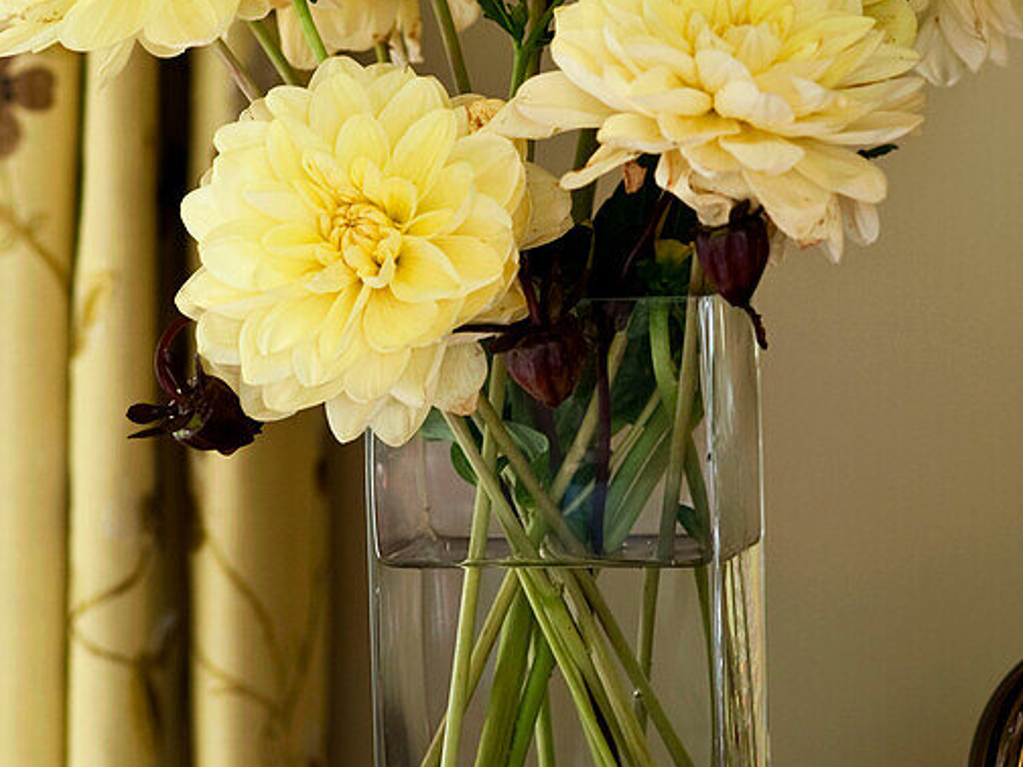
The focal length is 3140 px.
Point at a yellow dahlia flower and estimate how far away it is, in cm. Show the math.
Pixel: (731, 86)
Edges: (553, 35), (910, 130)
Span in pixels = sqrt((910 - 553)**2 + (130 - 35)**2) = 369 px
Actual span ~ 10.8 cm
Distance from the camera = focal length * actual span / span in pixels = 3140 * 10.8 / 369 = 91.9 cm
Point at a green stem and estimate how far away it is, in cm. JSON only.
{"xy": [455, 709], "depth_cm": 101.1}
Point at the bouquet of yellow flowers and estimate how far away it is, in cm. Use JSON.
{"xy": [632, 43], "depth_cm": 90.9}
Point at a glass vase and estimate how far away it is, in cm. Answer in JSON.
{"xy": [575, 672], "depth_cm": 100.2}
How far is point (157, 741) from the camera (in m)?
1.23
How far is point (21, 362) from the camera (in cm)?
122.8
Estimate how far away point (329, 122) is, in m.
0.94
